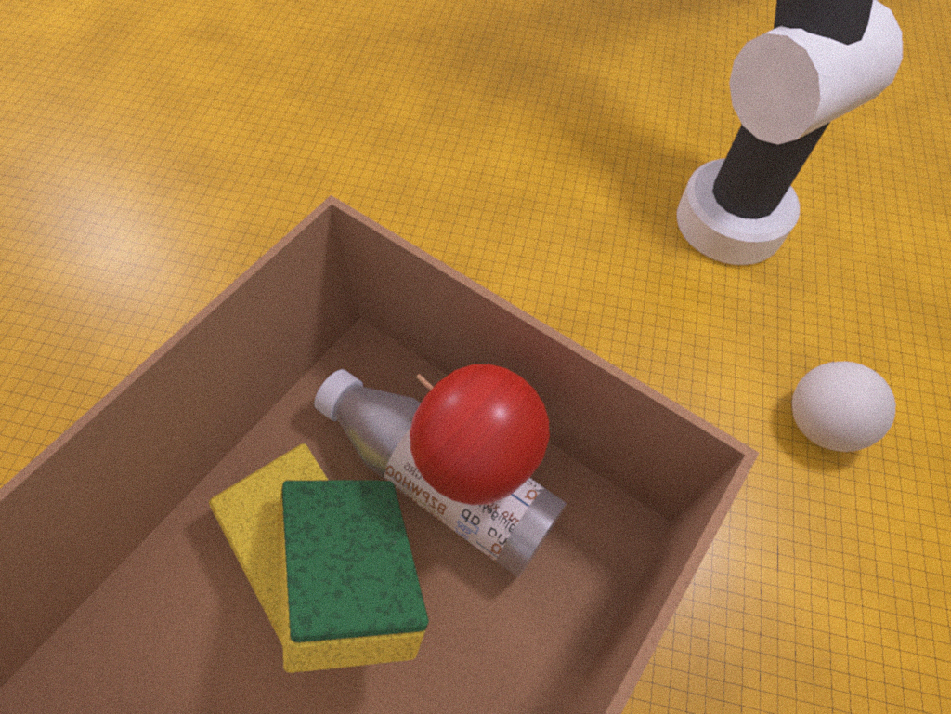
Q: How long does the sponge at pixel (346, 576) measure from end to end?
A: 9.5 cm
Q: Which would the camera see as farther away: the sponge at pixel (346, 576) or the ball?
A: The ball
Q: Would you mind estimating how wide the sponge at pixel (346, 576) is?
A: 6.4 cm
